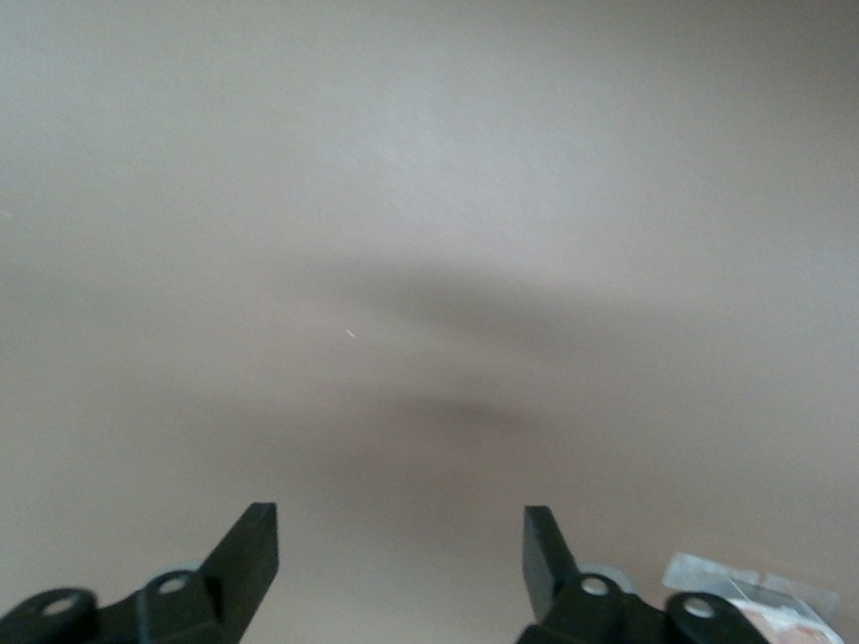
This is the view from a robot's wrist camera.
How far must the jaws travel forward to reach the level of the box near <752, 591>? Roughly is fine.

22 cm

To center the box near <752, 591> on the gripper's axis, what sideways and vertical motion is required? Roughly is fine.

right: 26 cm, then down: 16 cm

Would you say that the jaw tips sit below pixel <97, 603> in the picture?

no

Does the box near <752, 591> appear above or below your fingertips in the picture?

below

